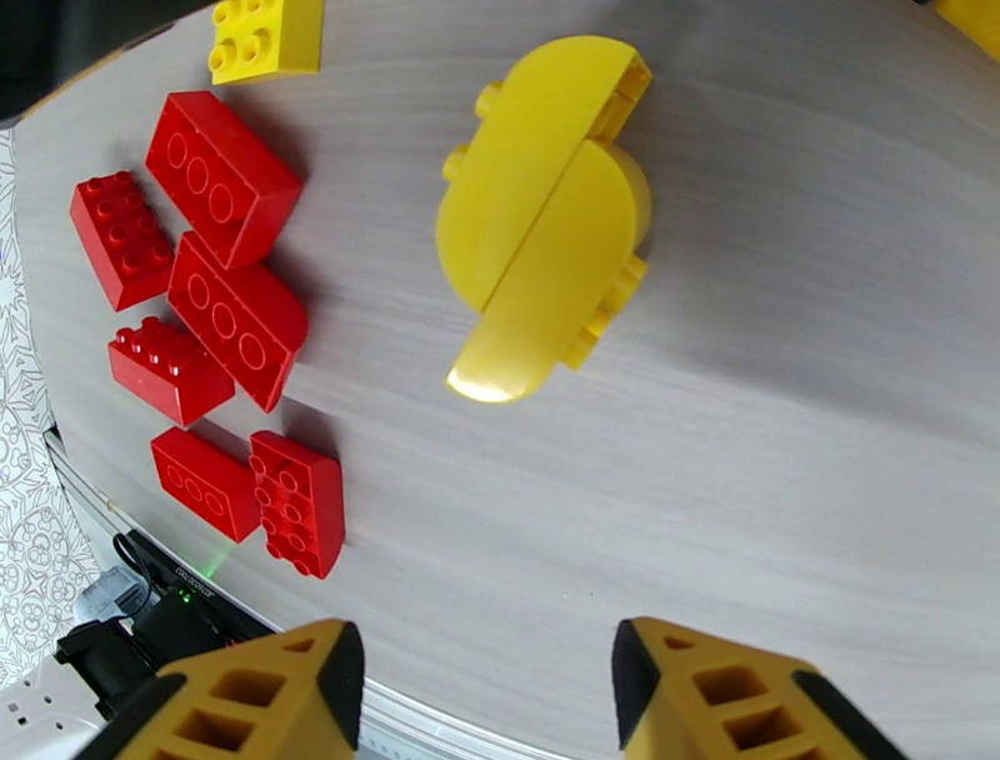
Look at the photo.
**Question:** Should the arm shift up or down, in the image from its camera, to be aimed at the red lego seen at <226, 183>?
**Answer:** Up

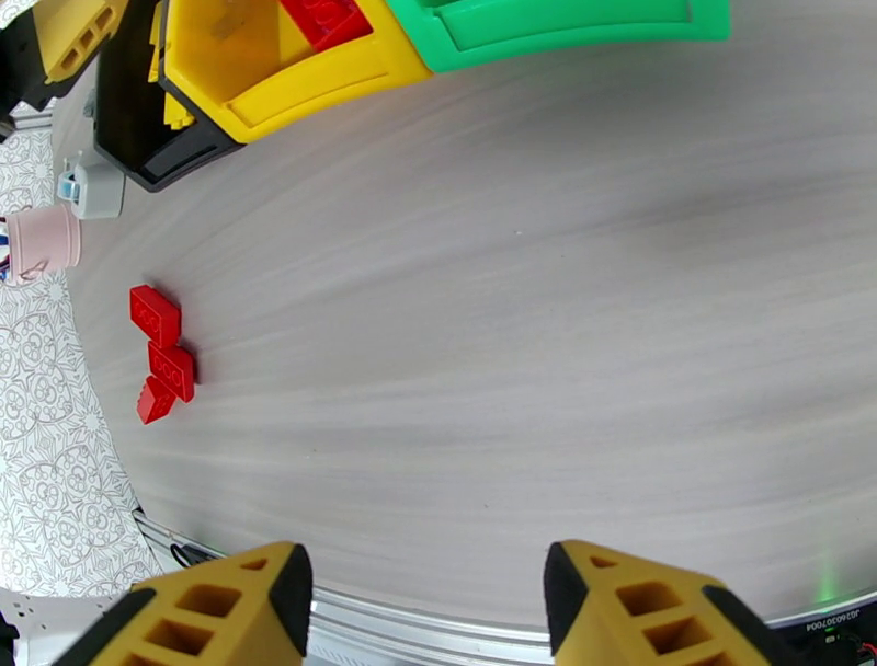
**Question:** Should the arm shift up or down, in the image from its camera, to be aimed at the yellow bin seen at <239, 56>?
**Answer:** Up

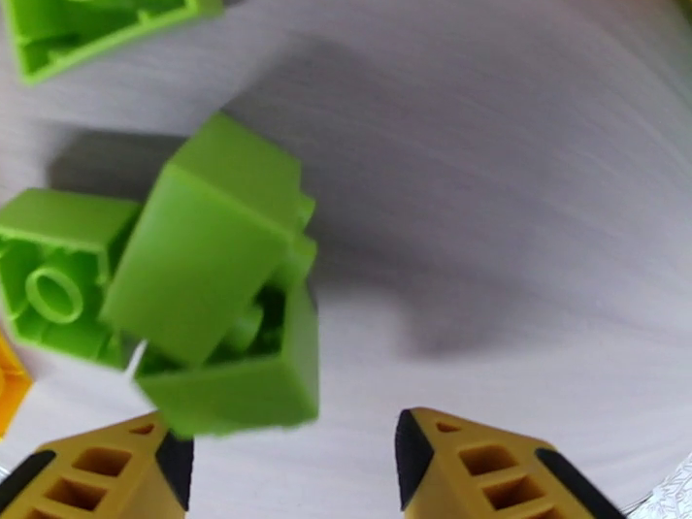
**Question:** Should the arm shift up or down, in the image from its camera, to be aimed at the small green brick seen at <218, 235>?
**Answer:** Up

